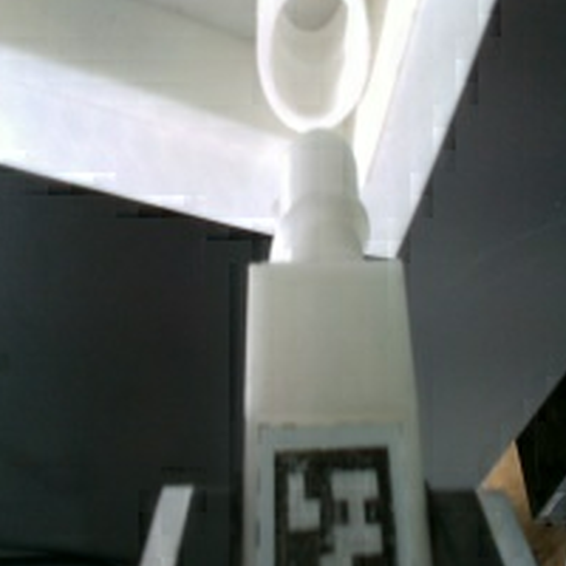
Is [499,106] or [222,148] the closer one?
[222,148]

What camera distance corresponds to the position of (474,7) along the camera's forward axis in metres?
0.123

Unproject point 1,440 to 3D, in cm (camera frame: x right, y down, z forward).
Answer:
(-16.7, 5.3, 27.3)

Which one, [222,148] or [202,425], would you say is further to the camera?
[202,425]

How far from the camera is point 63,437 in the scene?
0.274 meters

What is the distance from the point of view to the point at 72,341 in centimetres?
23.2

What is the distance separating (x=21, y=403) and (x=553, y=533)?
1.944 metres

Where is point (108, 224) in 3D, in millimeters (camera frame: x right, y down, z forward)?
(-75, -14, 197)

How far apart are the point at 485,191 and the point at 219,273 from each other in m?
0.122

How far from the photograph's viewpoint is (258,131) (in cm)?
14.1

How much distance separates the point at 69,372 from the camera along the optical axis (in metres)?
0.244

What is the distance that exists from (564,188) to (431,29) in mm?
107

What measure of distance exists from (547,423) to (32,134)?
1.079 metres

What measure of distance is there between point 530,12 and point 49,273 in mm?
207

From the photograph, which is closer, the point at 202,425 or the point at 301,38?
the point at 301,38

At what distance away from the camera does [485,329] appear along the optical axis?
9.33 inches

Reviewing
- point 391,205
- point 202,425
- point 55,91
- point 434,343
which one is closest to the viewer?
point 55,91

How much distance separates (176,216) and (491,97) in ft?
0.430

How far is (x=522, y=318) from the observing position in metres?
0.234

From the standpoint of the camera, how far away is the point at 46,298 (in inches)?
8.53

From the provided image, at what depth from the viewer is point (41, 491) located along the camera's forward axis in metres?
0.304

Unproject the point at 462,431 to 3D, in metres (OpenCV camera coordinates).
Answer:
(0.117, 0.054, 0.287)

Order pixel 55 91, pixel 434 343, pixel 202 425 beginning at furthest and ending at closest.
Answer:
pixel 202 425, pixel 434 343, pixel 55 91
